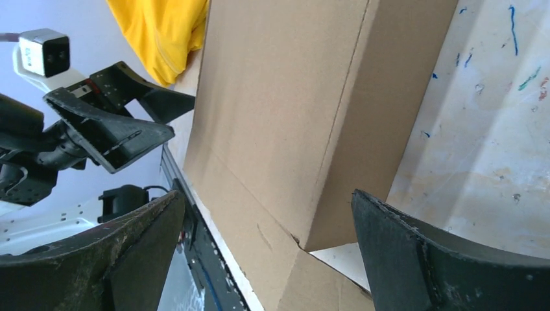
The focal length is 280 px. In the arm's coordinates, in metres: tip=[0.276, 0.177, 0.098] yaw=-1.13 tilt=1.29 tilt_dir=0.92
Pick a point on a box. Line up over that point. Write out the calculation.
Box: pixel (316, 70)
Going straight down, the gripper lands at: (303, 196)
Error right in the image: about 0.018 m
Error up in the image: about 0.068 m
Image right, in the arm's axes = (cos(yaw), sin(yaw)) = (cos(-1.13), sin(-1.13)) = (0.427, -0.904)
Image up, in the arm's axes = (-sin(yaw), cos(yaw)) = (0.904, 0.427)
Move = error right * image right + error up * image up = 0.018 * (0.427, -0.904) + 0.068 * (0.904, 0.427) = (0.069, 0.013) m
Target = tip + move = (0.276, 0.177) + (0.069, 0.013) = (0.345, 0.190) m
Length of the move = sqrt(0.069^2 + 0.013^2) = 0.070 m
Lined up before the move (within 0.02 m)? 0.070 >= 0.02, so no
